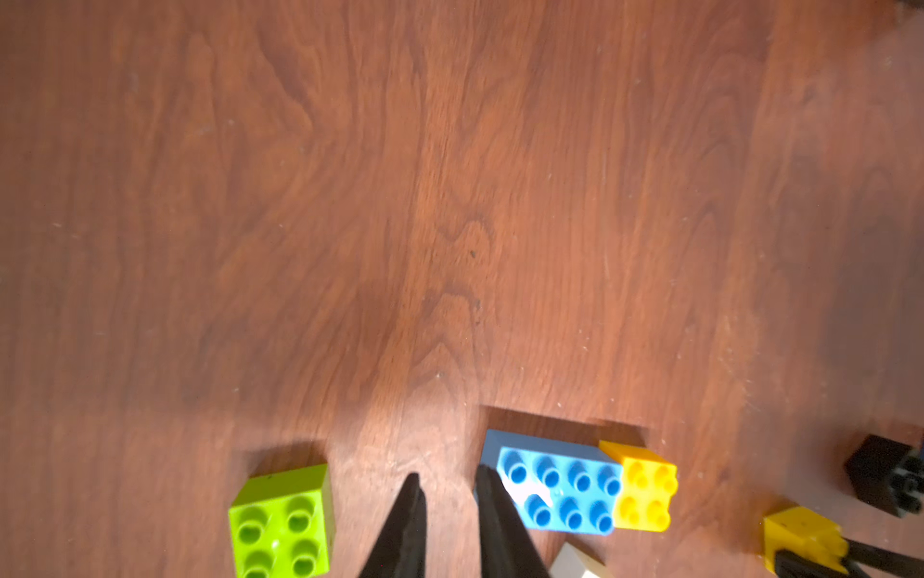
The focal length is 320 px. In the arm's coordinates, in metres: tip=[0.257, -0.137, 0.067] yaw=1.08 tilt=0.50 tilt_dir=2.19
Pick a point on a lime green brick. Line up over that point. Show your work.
Lime green brick: pixel (280, 514)
Spot straight below the gripper: (429, 407)
Gap right in the picture ≈ -0.058 m
Gap up in the picture ≈ -0.027 m
Picture right, in the arm's axes = (cos(yaw), sin(yaw)) = (cos(1.08), sin(1.08)) = (0.471, 0.882)
Picture up, in the arm's axes = (-sin(yaw), cos(yaw)) = (-0.882, 0.471)
Move = gap right × picture right + gap up × picture up = -0.058 × (0.471, 0.882) + (-0.027) × (-0.882, 0.471) = (-0.004, -0.064) m
Target = tip + move = (0.257, -0.137) + (-0.004, -0.064) = (0.253, -0.201) m
Length of the move = √((-0.004)² + (-0.064)²) = 0.064 m
Lined up already (within 0.02 m)? 0.064 ≥ 0.02, so no
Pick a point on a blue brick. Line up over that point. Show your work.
Blue brick: pixel (559, 478)
Spot straight below the gripper: (429, 407)
Gap right in the picture ≈ 0.053 m
Gap up in the picture ≈ -0.026 m
Picture right, in the arm's axes = (cos(yaw), sin(yaw)) = (cos(1.08), sin(1.08)) = (0.471, 0.882)
Picture up, in the arm's axes = (-sin(yaw), cos(yaw)) = (-0.882, 0.471)
Move = gap right × picture right + gap up × picture up = 0.053 × (0.471, 0.882) + (-0.026) × (-0.882, 0.471) = (0.048, 0.034) m
Target = tip + move = (0.257, -0.137) + (0.048, 0.034) = (0.305, -0.103) m
Length of the move = √(0.048² + 0.034²) = 0.059 m
Lined up already (within 0.02 m)? 0.059 ≥ 0.02, so no
